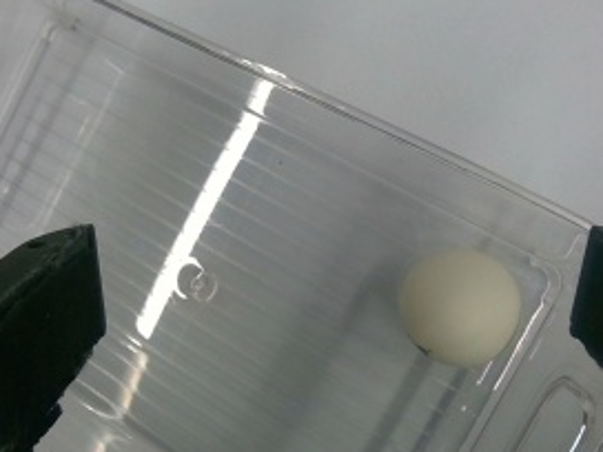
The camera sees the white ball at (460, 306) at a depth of 16 cm.
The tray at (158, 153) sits 22 cm from the camera.
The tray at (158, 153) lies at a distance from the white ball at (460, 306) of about 14 cm.
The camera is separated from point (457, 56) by 20 cm.
